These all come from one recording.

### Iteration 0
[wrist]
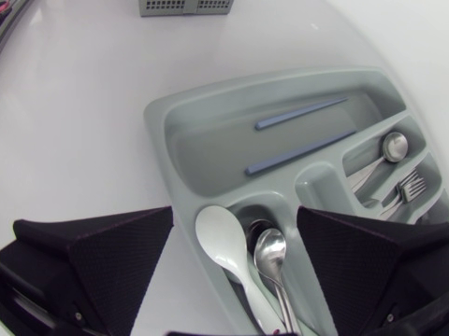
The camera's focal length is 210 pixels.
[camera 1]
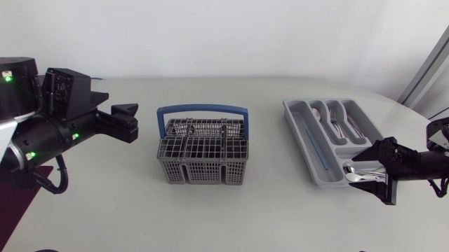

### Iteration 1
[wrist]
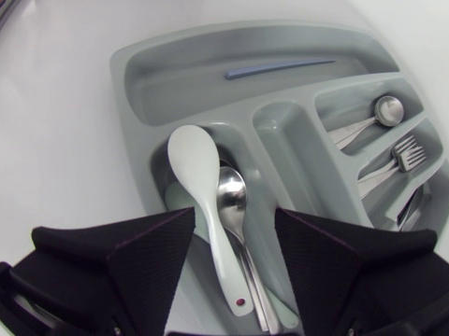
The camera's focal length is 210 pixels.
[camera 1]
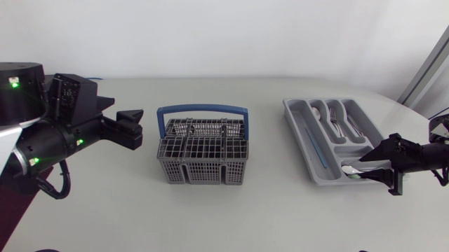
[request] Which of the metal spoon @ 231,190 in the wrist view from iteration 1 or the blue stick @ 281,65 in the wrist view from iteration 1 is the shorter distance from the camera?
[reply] the metal spoon
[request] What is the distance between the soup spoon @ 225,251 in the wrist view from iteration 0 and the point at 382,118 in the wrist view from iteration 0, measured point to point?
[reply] 319 millimeters
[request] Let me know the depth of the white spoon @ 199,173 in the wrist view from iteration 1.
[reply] 115 millimeters
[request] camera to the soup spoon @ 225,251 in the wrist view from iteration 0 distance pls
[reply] 122 millimeters
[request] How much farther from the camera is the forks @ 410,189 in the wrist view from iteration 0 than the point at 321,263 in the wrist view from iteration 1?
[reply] 163 millimeters
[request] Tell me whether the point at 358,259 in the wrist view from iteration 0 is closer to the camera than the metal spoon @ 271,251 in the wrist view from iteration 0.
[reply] yes
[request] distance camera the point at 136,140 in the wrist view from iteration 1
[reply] 115 millimeters
